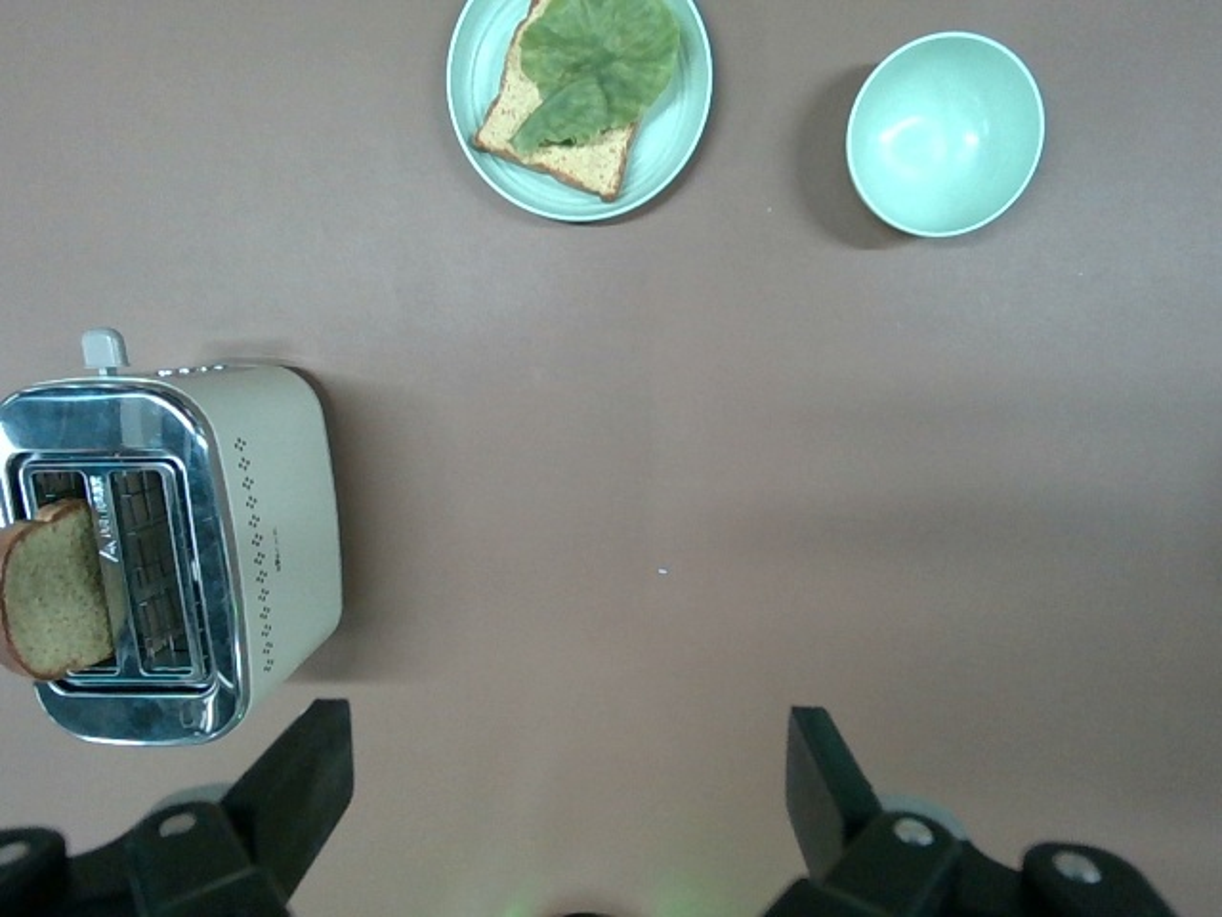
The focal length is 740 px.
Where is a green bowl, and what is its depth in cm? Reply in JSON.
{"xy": [946, 134], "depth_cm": 55.0}
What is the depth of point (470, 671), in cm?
67.0
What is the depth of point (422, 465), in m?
0.635
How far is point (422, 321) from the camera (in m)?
0.611
